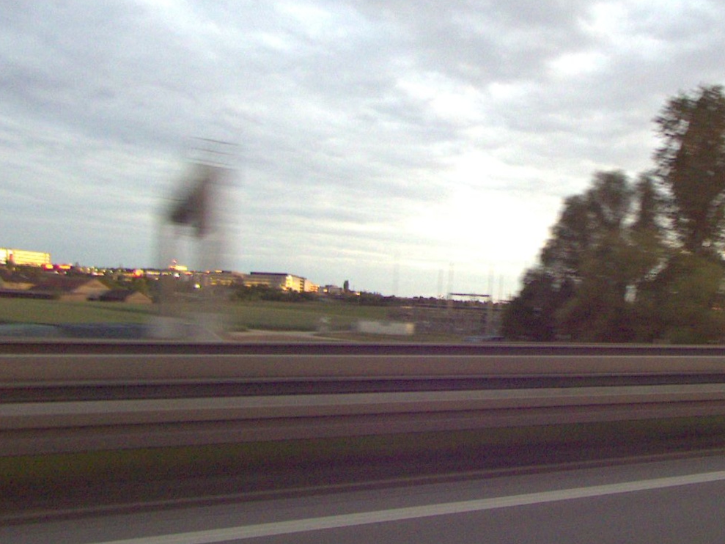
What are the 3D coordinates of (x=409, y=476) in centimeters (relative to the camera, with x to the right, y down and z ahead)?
(45, 188, 681)

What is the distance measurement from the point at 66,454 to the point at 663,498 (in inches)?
199

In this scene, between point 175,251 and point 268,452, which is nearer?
point 268,452

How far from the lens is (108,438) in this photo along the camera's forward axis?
19.4ft

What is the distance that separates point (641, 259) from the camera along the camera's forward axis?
69.6m

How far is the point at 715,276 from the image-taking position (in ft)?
223

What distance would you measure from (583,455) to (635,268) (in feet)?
217

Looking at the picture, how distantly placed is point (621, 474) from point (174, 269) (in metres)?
40.6

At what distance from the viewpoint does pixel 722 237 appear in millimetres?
75081

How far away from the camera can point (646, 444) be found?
8376 millimetres

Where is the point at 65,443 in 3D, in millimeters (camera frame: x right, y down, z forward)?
(-2248, 1273, 5778)

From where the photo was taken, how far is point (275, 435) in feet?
20.9

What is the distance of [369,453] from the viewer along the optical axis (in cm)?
762

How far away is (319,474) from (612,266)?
72.6 metres

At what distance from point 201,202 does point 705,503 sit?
30.9 m

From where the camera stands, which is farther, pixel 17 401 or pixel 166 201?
pixel 166 201

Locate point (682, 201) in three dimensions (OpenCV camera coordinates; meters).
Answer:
(35.20, -7.58, 76.41)

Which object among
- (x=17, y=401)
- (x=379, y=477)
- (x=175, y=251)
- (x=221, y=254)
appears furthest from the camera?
(x=175, y=251)

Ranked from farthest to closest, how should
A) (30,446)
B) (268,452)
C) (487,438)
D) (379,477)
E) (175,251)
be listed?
(175,251)
(487,438)
(268,452)
(379,477)
(30,446)

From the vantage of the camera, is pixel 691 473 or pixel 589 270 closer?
pixel 691 473

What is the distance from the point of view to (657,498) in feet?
20.3

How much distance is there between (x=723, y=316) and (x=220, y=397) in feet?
228

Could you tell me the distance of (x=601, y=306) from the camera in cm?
7195
